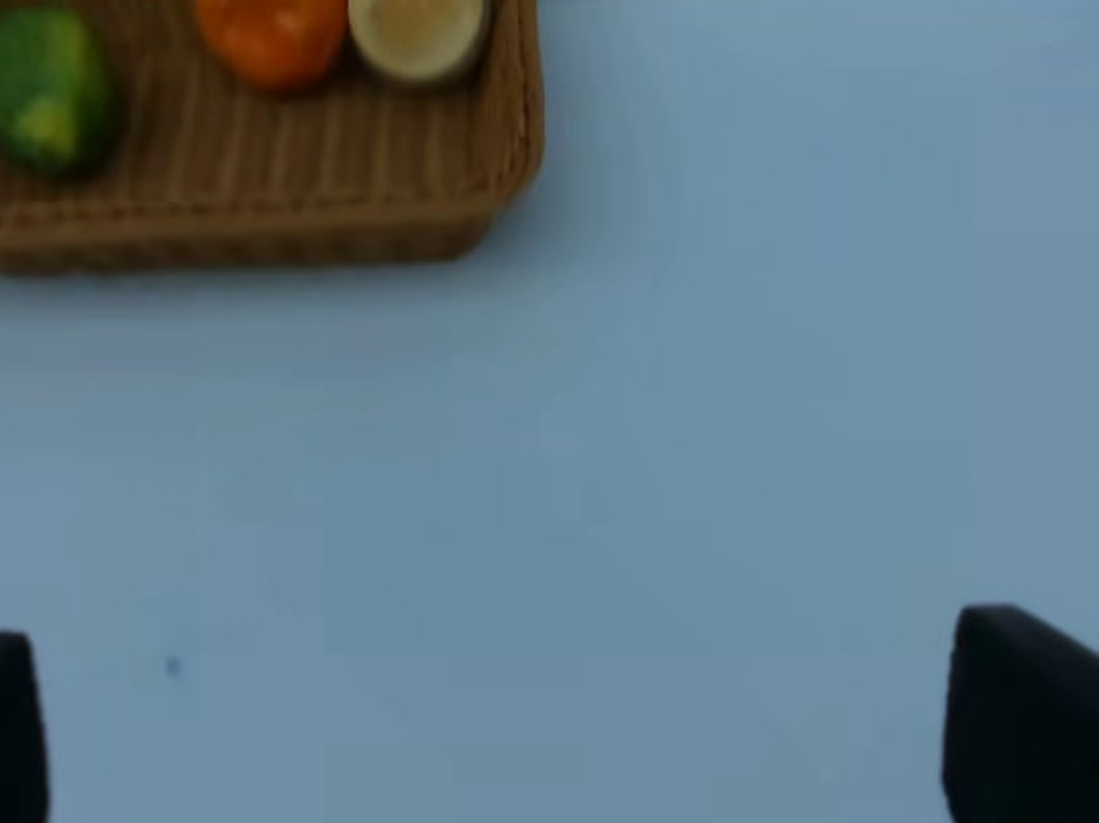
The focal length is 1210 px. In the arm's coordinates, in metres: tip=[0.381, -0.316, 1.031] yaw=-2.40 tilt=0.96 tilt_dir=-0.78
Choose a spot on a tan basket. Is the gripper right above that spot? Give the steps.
Tan basket: at (190, 241)
Where the gripper would land: below the picture
Offset right in the picture ≈ -0.140 m
Offset up in the picture ≈ 0.293 m
Picture right, in the arm's axes = (cos(yaw), sin(yaw)) = (cos(-2.40), sin(-2.40)) = (-0.737, -0.675)
Picture up, in the arm's axes = (-sin(yaw), cos(yaw)) = (0.675, -0.737)
Move = offset right × picture right + offset up × picture up = -0.140 × (-0.737, -0.675) + 0.293 × (0.675, -0.737) = (0.301, -0.121) m
Goal = tip + move = (0.381, -0.316) + (0.301, -0.121) = (0.682, -0.437) m
Length of the move = √(0.301² + (-0.121)²) = 0.324 m
Lined up (within 0.02 m)? 0.324 ≥ 0.02, so no
